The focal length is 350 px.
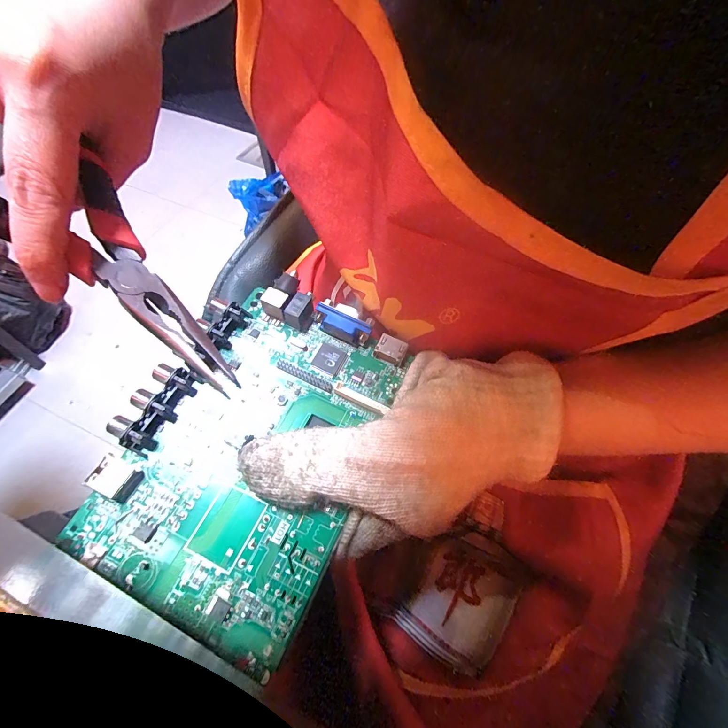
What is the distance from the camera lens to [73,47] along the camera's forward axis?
122mm

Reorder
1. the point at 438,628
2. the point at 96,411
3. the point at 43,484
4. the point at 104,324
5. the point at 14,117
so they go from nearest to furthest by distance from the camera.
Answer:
the point at 14,117
the point at 438,628
the point at 43,484
the point at 96,411
the point at 104,324

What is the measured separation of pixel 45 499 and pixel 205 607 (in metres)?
0.934

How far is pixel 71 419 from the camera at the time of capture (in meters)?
0.893

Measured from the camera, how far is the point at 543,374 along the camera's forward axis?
0.149 metres

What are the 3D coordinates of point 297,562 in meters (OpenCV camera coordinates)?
(-0.026, 0.079, 0.139)

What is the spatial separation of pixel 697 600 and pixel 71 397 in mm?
1222

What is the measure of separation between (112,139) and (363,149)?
0.105 meters

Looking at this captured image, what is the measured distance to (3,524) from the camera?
0.729 metres

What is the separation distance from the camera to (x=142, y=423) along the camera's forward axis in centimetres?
15.2

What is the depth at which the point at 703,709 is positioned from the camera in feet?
0.892

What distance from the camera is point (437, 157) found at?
10.3cm

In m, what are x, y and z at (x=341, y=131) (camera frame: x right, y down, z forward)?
(-0.009, -0.093, 0.141)

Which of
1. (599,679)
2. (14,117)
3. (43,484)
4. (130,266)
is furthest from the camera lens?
(43,484)

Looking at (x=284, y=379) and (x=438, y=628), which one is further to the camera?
(x=438, y=628)

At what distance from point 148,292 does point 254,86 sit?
3.80 inches

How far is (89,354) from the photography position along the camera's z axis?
3.205ft

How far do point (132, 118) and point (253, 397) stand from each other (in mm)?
132

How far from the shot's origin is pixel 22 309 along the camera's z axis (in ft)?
2.953

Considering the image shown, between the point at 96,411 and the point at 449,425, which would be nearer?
the point at 449,425

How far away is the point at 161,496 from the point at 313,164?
0.155 meters

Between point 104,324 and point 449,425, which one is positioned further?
point 104,324

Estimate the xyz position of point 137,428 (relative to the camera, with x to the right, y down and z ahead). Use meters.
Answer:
(-0.096, 0.027, 0.150)
